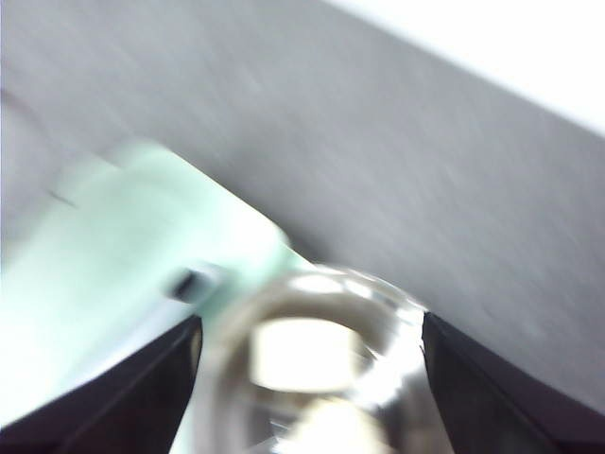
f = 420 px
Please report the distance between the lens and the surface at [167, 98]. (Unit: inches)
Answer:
about 20.0 inches
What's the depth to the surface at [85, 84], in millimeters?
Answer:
about 515 millimeters
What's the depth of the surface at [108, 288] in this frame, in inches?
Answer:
about 11.7 inches
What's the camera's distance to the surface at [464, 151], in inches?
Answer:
about 19.0 inches
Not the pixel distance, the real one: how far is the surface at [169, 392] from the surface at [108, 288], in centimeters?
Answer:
about 22.4 centimeters
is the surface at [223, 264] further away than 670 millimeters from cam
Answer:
nope
